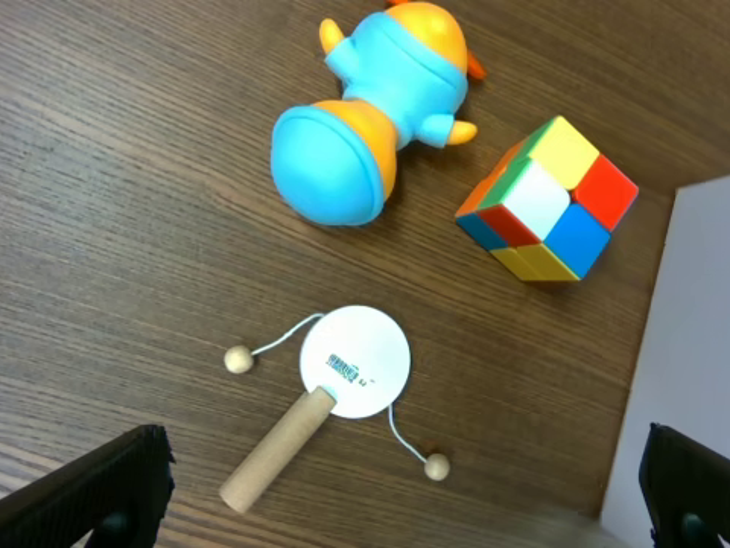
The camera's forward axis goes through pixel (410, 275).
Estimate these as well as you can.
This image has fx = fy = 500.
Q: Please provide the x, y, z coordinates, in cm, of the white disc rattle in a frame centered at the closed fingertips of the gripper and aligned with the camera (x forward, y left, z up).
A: (12.4, 2.6, -1.0)
